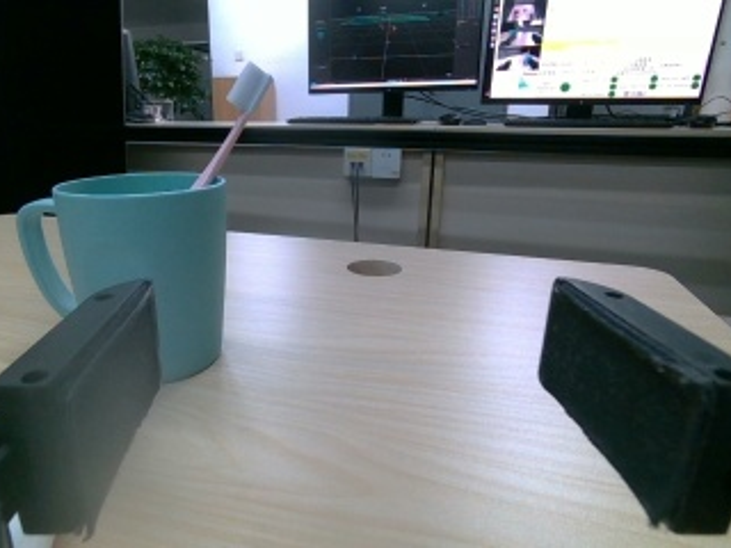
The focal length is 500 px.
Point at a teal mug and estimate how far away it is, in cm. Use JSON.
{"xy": [142, 224], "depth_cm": 22.5}
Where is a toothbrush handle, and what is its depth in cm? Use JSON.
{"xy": [225, 147], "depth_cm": 28.1}
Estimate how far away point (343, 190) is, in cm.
149.7
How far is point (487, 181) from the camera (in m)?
1.396
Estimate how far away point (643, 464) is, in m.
0.072
